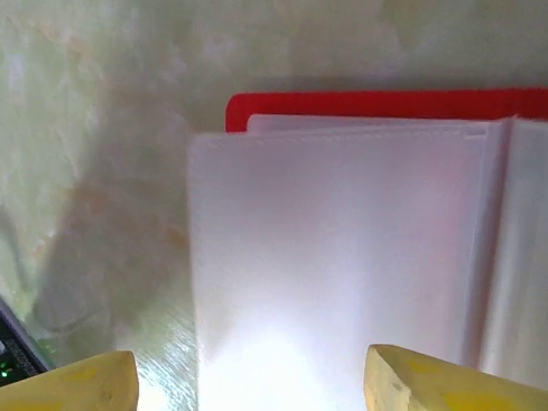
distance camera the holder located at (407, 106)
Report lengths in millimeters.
103 millimeters
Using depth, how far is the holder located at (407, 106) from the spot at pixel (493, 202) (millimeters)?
28 millimeters
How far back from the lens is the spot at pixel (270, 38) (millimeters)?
126 millimeters
